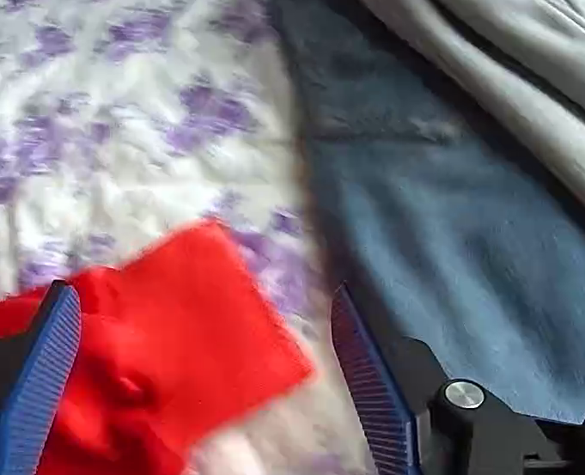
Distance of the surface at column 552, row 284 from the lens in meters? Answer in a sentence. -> The photo places the surface at column 552, row 284 at a depth of 0.139 m.
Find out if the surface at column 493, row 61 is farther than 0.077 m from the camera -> yep
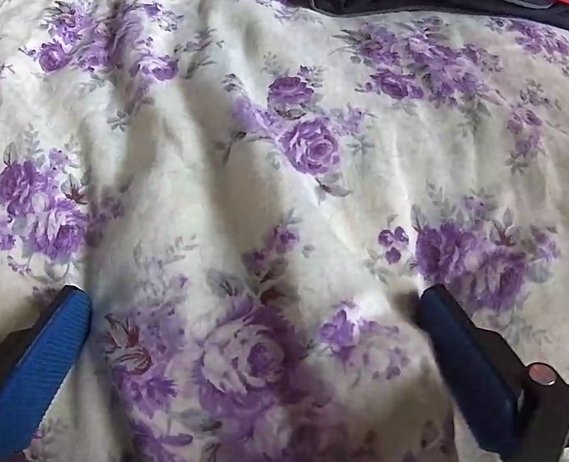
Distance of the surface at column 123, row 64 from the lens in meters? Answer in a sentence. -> The photo places the surface at column 123, row 64 at a depth of 0.142 m.
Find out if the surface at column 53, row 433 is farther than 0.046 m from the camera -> yep
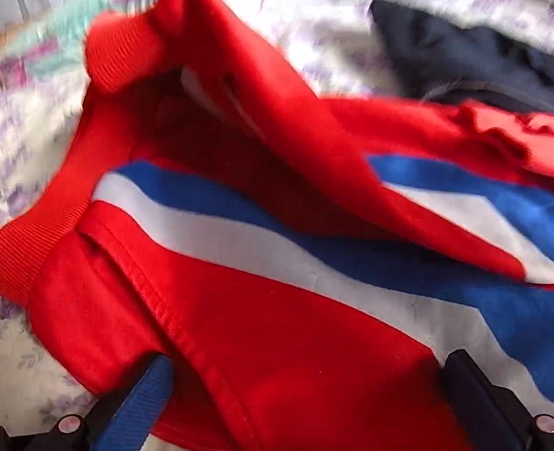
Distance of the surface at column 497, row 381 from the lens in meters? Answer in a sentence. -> The photo places the surface at column 497, row 381 at a depth of 0.079 m.
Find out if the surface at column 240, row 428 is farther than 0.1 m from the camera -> nope
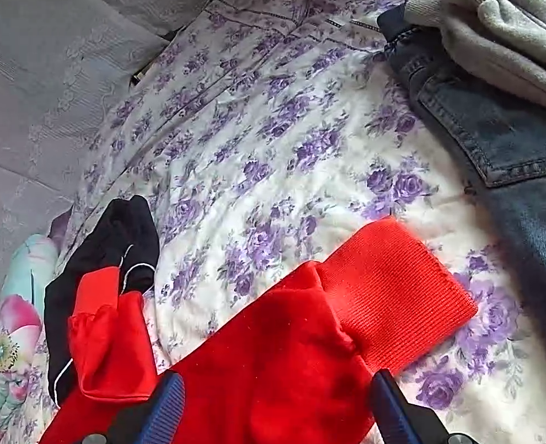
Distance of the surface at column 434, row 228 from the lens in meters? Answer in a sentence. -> The photo places the surface at column 434, row 228 at a depth of 0.159 m.
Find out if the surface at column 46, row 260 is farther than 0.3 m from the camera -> yep
